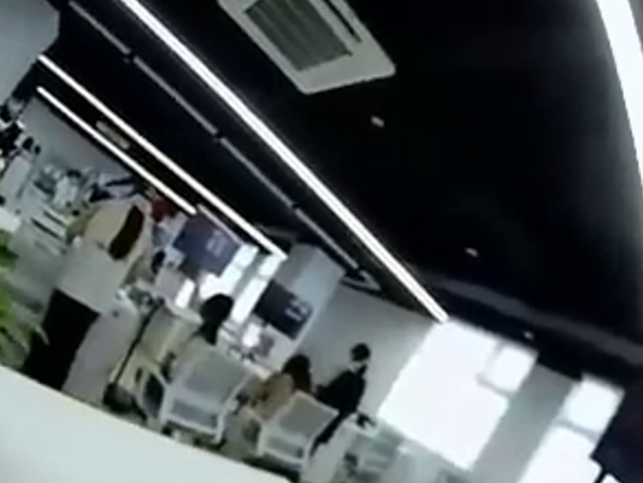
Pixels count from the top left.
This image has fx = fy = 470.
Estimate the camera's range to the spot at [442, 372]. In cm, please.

About 540.9 cm

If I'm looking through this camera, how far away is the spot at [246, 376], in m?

About 2.783 m

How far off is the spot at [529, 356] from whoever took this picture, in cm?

About 491.4 cm

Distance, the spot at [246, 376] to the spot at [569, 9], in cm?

About 261.4 cm

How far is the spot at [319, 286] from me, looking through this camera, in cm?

About 627.9 cm

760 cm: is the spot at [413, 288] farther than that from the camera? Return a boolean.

False

